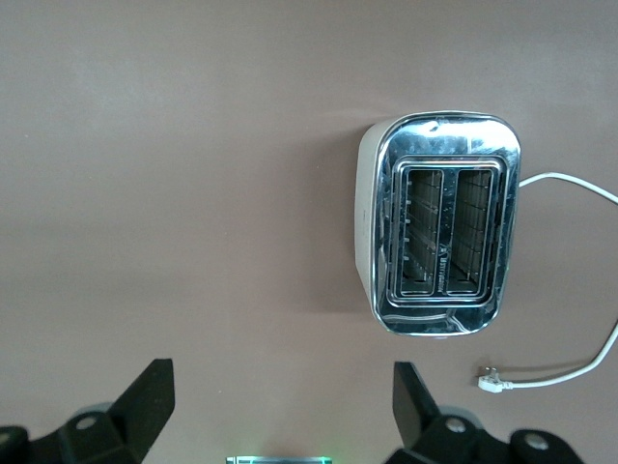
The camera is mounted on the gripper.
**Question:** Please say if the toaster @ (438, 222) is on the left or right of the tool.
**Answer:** right

